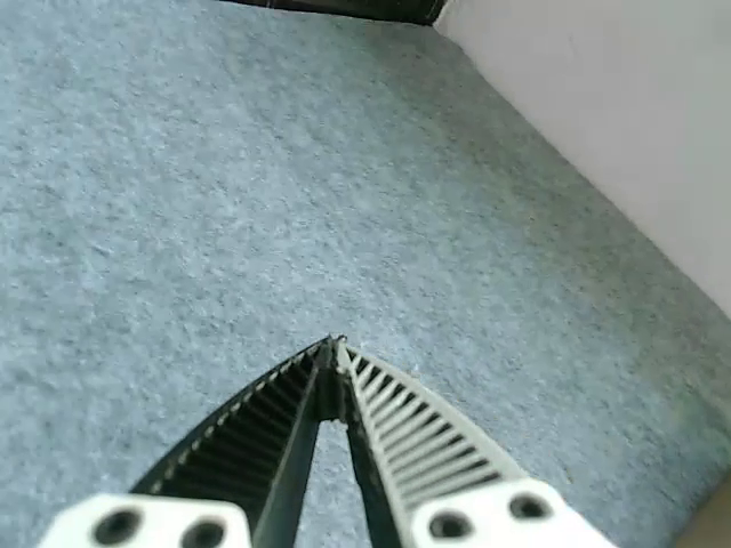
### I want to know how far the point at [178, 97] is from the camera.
The z-distance from the camera to the point at [178, 97] is 12.4 inches.

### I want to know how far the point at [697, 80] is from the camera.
The z-distance from the camera to the point at [697, 80] is 16.0 inches.

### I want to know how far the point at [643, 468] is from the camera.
The z-distance from the camera to the point at [643, 468] is 10.7 inches.

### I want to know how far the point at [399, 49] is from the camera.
The z-distance from the camera to the point at [399, 49] is 19.7 inches.

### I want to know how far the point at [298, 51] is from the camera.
The z-distance from the camera to the point at [298, 51] is 16.3 inches.

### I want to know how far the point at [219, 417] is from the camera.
The z-distance from the camera to the point at [219, 417] is 3.9 inches.

